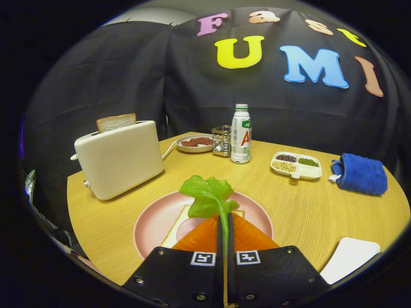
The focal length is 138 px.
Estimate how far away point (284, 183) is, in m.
0.298
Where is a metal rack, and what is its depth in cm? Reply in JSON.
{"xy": [222, 140], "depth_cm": 43.4}
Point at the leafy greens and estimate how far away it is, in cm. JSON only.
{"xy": [207, 197], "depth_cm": 14.7}
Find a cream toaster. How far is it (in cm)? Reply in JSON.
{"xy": [119, 158], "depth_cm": 21.9}
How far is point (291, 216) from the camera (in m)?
0.197
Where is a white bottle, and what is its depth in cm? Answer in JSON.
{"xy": [241, 134], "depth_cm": 36.2}
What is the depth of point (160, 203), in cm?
20.0
